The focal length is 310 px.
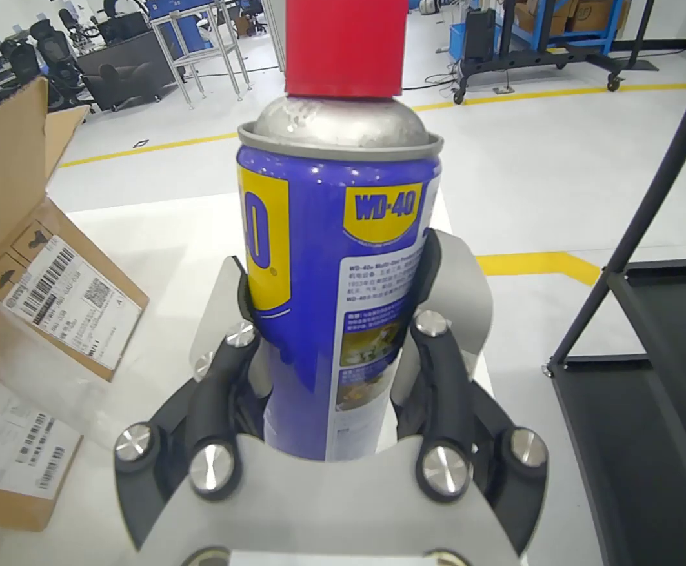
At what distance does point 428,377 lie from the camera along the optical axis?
2.98 inches

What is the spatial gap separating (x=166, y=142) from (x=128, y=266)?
2.711 m

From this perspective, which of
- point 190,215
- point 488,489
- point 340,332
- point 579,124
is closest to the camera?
point 488,489

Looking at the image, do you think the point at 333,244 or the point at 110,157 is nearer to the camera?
the point at 333,244

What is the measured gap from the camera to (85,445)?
0.272m

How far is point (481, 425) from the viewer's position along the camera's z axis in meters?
0.073

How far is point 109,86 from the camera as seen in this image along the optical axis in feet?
10.981

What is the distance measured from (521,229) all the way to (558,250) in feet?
0.521

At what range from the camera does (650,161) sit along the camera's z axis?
4.322 ft

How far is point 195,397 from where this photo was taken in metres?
0.073

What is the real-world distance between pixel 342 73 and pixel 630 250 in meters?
0.633

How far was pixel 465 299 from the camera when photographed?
86 millimetres

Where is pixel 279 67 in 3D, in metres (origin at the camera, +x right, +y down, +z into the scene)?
(-0.736, -2.411, 3.206)

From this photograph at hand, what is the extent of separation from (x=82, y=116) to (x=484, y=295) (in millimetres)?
400

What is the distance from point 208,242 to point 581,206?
1.455 metres

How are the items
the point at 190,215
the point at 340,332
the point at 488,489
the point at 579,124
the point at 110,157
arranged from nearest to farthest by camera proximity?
the point at 488,489, the point at 340,332, the point at 190,215, the point at 579,124, the point at 110,157

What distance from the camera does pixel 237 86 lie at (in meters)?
2.961

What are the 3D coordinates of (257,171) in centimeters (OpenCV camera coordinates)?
(-2.1, -2.7, 7.3)

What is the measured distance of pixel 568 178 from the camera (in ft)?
4.397

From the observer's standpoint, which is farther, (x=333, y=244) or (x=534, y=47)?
(x=534, y=47)

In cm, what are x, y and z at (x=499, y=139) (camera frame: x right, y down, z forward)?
(87.3, -80.2, 163.6)

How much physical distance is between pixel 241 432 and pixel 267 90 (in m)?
3.545

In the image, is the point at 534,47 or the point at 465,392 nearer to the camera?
the point at 465,392
